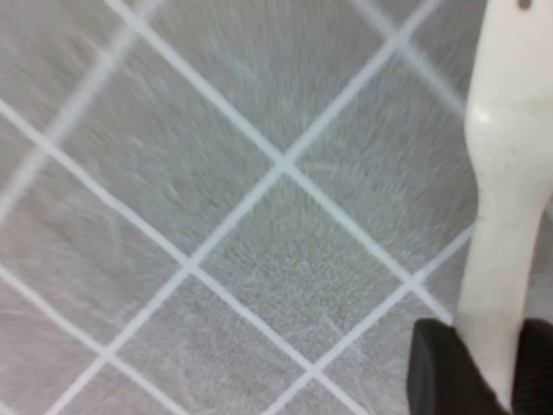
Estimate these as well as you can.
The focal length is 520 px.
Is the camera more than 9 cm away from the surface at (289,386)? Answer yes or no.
Yes
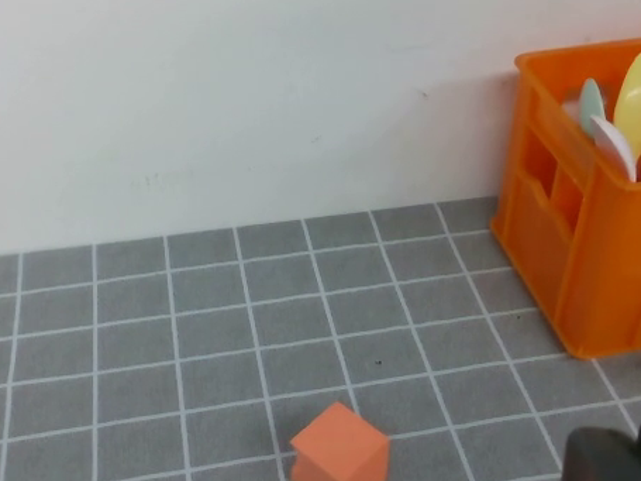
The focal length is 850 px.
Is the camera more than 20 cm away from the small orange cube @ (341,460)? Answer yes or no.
Yes
